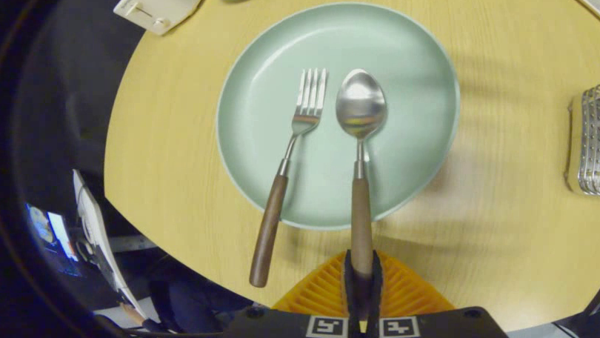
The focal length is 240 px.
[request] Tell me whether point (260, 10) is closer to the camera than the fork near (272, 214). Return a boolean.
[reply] false
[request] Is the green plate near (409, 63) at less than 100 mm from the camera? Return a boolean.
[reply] false
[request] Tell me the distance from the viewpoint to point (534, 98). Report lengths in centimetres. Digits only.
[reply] 11.5
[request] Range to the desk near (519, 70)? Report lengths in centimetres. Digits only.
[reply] 12.0
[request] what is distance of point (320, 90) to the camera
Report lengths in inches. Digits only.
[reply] 7.5
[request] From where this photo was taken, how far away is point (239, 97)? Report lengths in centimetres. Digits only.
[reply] 21.7
